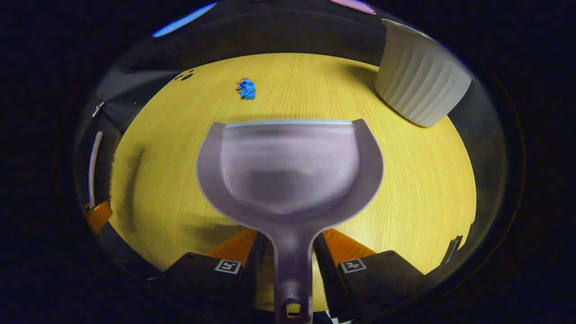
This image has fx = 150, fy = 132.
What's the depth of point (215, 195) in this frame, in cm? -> Approximately 12.5 cm.
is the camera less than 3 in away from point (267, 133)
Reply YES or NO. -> NO.
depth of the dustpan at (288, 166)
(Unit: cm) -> Approximately 16.0 cm.
